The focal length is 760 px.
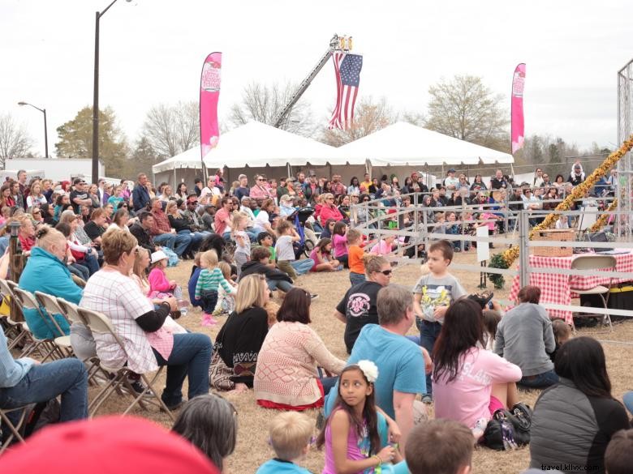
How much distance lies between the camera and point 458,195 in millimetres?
21281

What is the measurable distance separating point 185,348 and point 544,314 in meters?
3.21

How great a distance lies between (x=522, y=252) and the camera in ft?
29.8

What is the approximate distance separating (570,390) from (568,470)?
16.8 inches

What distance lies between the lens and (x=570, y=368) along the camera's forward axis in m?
4.12

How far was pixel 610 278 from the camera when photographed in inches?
382

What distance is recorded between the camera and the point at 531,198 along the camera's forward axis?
22.6m

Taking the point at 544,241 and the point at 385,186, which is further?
the point at 385,186

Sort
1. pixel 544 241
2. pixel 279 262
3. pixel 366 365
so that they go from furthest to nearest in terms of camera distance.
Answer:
1. pixel 279 262
2. pixel 544 241
3. pixel 366 365

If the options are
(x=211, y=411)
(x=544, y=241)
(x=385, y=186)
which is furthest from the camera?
(x=385, y=186)

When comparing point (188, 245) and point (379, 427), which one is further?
point (188, 245)

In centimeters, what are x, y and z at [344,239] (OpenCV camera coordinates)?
(54, 5, 1464)

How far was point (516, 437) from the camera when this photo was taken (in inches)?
212

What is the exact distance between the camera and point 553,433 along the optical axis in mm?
4113

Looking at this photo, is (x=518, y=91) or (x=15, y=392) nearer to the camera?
(x=15, y=392)

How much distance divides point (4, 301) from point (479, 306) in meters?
5.62

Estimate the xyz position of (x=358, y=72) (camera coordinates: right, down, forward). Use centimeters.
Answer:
(161, -635, 2917)

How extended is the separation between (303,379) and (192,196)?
13248 mm

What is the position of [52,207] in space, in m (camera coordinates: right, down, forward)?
(-5.30, -0.60, 15.17)

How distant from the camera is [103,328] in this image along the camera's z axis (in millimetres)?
5578

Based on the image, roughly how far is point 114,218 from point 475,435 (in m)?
9.37

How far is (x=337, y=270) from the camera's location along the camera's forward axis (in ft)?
48.2

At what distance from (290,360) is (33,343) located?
2787 millimetres
